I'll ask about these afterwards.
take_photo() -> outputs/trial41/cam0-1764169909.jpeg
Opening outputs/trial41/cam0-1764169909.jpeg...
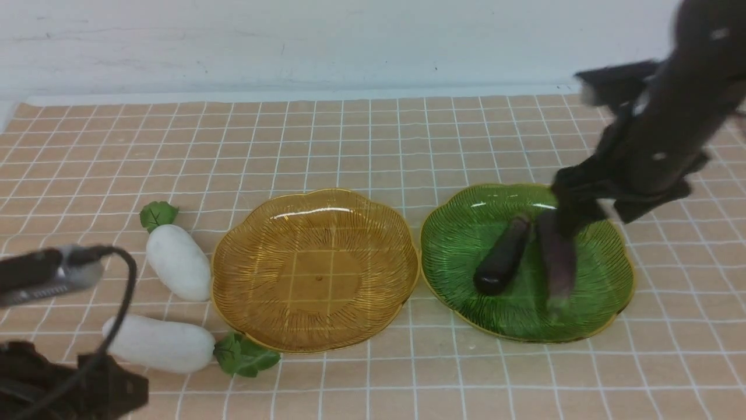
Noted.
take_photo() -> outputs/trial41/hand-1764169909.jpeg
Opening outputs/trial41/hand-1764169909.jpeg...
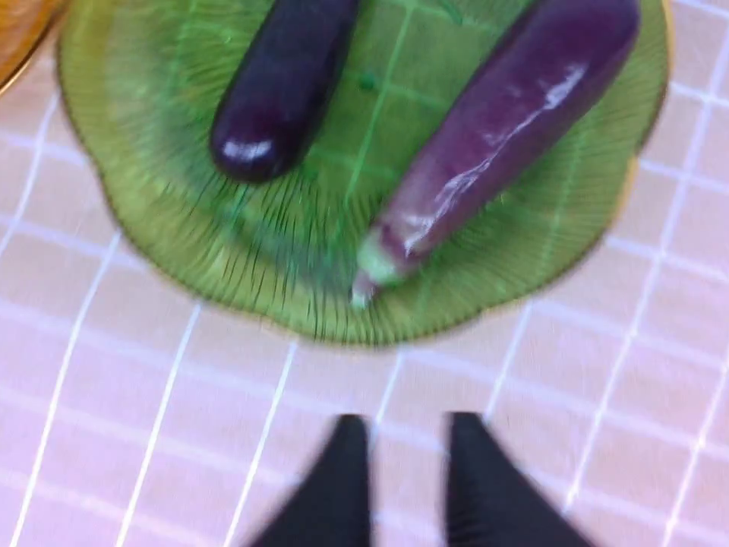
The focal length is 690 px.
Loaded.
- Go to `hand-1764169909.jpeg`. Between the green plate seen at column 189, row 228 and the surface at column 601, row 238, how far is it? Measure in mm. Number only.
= 186
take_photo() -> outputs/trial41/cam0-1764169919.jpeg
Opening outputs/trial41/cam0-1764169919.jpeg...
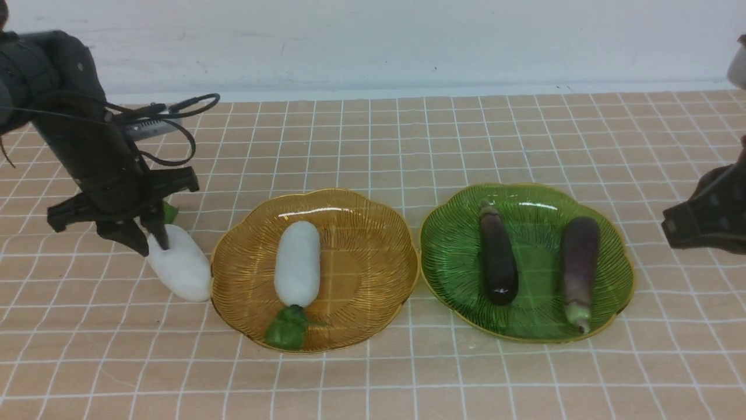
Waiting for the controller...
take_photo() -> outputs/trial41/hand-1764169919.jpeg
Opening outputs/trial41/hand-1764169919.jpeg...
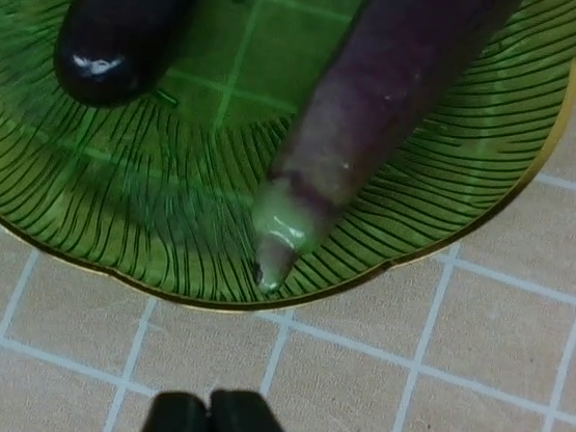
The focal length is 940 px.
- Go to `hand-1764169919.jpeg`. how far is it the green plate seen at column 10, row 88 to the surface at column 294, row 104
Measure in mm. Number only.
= 109
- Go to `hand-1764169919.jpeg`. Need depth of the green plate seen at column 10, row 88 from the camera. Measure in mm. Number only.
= 353
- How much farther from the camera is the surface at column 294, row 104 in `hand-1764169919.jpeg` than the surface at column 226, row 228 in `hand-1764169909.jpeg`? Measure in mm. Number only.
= 48
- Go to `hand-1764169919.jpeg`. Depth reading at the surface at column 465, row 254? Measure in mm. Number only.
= 356
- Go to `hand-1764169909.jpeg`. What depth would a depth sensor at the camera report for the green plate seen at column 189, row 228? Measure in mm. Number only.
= 311
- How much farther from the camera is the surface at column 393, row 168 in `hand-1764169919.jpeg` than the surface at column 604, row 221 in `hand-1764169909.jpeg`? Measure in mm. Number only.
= 55
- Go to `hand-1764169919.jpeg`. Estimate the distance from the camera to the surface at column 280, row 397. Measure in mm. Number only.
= 344
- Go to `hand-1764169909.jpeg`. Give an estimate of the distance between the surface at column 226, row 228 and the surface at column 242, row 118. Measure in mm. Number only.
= 59
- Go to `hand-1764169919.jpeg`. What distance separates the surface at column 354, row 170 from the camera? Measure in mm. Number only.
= 327
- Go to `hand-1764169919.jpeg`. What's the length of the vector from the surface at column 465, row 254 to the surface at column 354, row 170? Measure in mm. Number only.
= 59
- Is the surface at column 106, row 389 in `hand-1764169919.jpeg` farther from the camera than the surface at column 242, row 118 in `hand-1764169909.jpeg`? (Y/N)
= Y
